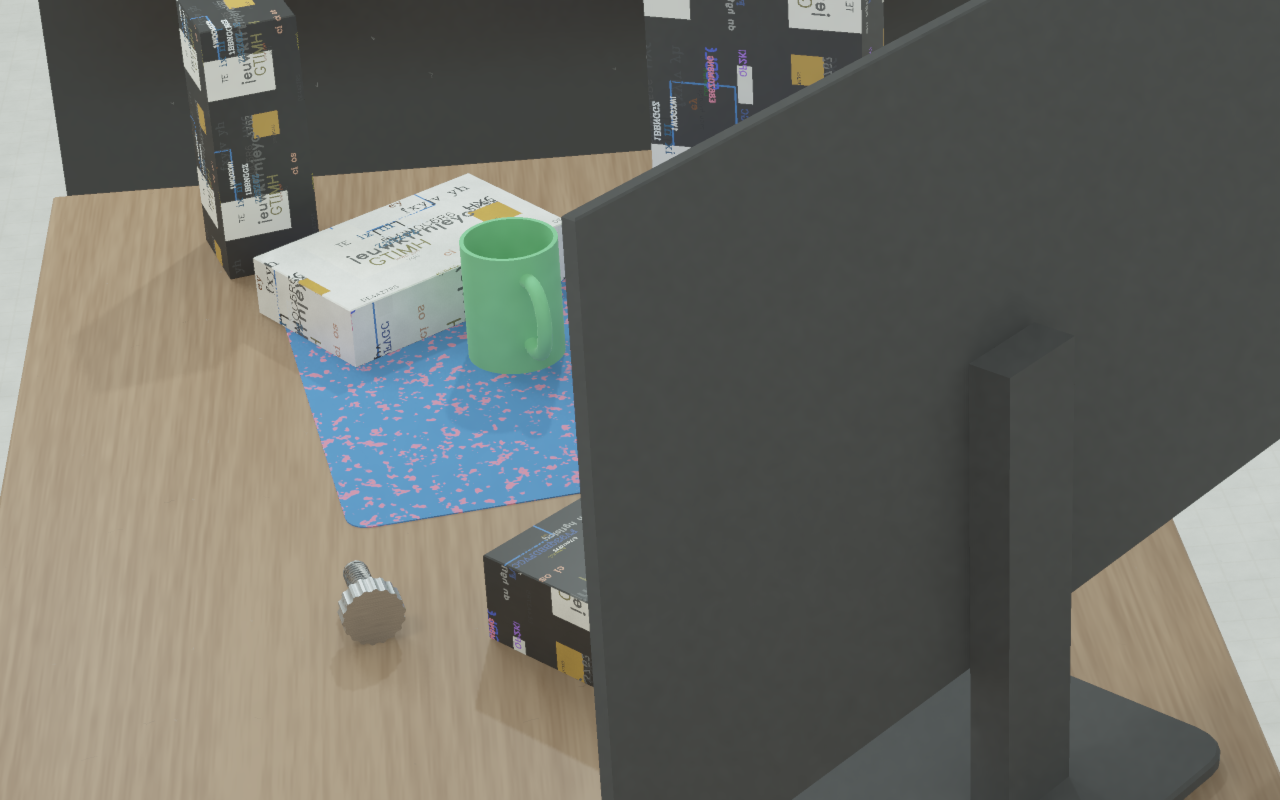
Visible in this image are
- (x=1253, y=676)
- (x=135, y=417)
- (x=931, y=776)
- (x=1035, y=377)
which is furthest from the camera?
(x=1253, y=676)

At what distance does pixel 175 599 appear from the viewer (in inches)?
80.19

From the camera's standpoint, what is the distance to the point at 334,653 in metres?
1.98

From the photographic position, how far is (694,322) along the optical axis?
4.868ft

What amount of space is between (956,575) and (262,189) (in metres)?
0.83

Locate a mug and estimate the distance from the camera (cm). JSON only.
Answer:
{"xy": [512, 295], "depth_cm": 223.5}

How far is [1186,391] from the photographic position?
1843 mm

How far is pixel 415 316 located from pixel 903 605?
0.70 metres

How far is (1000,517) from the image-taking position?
5.547 ft

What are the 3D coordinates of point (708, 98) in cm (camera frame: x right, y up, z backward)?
(4.9, 21.6, -239.7)

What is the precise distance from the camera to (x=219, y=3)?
7.758 feet

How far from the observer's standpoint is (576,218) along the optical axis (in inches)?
55.18

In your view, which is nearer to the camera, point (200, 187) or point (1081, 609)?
point (1081, 609)

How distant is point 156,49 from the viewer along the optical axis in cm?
266.7

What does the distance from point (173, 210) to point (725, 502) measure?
1.07 metres

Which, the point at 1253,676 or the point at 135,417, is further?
the point at 1253,676

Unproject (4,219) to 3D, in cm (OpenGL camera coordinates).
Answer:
(-83.4, 23.7, -439.9)

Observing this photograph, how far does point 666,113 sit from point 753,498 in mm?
893
